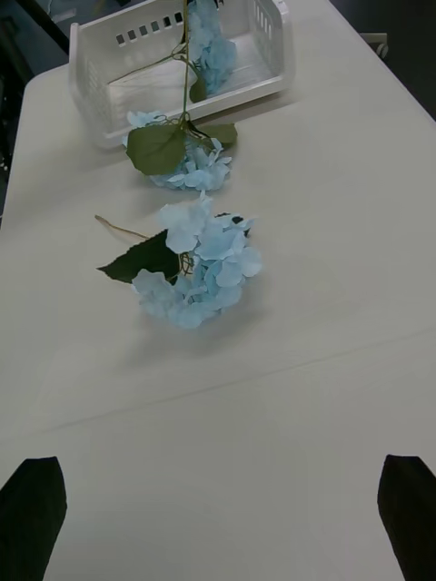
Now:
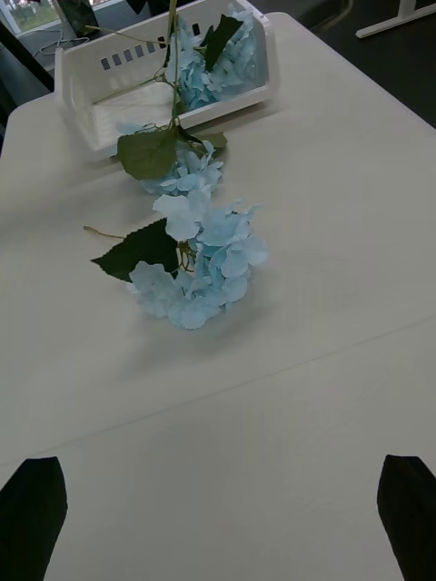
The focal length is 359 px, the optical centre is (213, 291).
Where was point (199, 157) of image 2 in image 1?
[207, 154]
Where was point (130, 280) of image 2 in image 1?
[133, 284]
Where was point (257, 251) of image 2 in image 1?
[252, 263]
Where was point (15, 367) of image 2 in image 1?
[30, 350]
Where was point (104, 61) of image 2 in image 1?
[119, 37]
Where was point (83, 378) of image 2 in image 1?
[89, 365]
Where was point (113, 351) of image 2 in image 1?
[117, 343]
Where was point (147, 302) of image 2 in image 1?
[148, 303]
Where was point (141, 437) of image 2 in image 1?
[138, 424]
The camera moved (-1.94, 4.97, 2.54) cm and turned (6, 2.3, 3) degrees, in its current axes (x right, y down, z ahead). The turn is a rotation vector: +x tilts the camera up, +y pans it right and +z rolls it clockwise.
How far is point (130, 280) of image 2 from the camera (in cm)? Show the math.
Same point in image 1: (133, 284)
Lens distortion: small
Without the rotation = (133, 284) rotated by (-6, -2.3, -3) degrees = (118, 326)
Shift in y = 326 − 280 = 46 px
Pixels from centre = 326 − 291 = 35 px
Depth = (focal length × move down − pixels from centre × move ahead) / shift = (359 × 4.97 − 35 × 2.54) / 46 = (1784.23 − 88.9) / 46 = 1695.33 / 46 = 36.9 cm
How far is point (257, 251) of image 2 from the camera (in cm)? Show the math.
Same point in image 1: (252, 263)
Lens distortion: small
Without the rotation = (252, 263) rotated by (-6, -2.3, -3) degrees = (237, 299)
Shift in y = 299 − 251 = 48 px
Pixels from centre = 299 − 291 = 8 px
Depth = (focal length × move down − pixels from centre × move ahead) / shift = (359 × 4.97 − 8 × 2.54) / 48 = (1784.23 − 20.32) / 48 = 1763.91 / 48 = 36.7 cm
